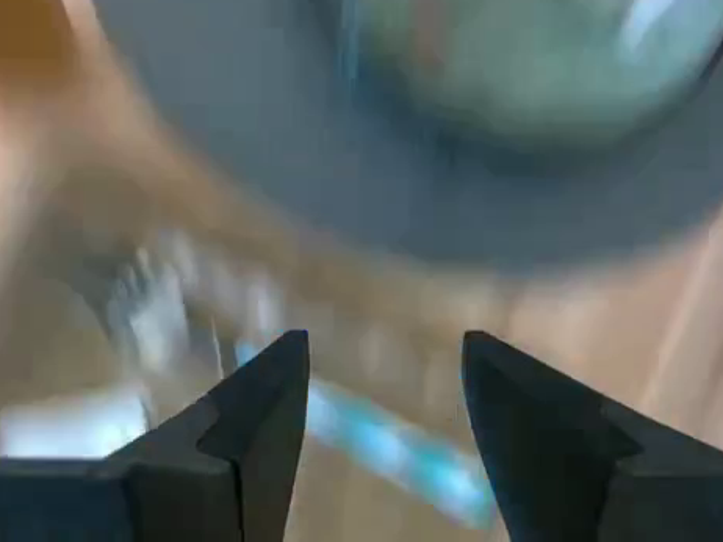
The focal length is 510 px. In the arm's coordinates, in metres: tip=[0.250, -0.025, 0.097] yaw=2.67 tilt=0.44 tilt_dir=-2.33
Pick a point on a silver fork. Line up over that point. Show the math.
Silver fork: at (371, 437)
Where the gripper would land: (328, 326)
Offset right in the picture ≈ 0.019 m
Offset up in the picture ≈ -0.048 m
Picture right, in the arm's axes = (cos(yaw), sin(yaw)) = (cos(2.67), sin(2.67)) = (-0.891, 0.454)
Picture up, in the arm's axes = (-sin(yaw), cos(yaw)) = (-0.454, -0.891)
Move = offset right * picture right + offset up * picture up = 0.019 * (-0.891, 0.454) + (-0.048) * (-0.454, -0.891) = (0.005, 0.051) m
Goal = tip + move = (0.250, -0.025) + (0.005, 0.051) = (0.255, 0.026) m
Length of the move = sqrt(0.005^2 + 0.051^2) = 0.051 m
Lined up before moving (within 0.02 m)? 0.051 >= 0.02, so no
